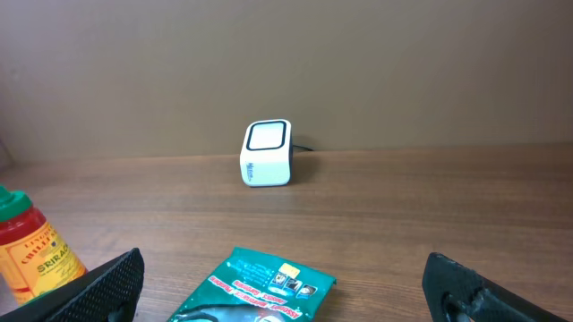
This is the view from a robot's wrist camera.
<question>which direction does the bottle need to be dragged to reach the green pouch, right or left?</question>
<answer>right</answer>
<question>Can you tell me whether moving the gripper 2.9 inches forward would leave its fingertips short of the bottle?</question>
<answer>Yes</answer>
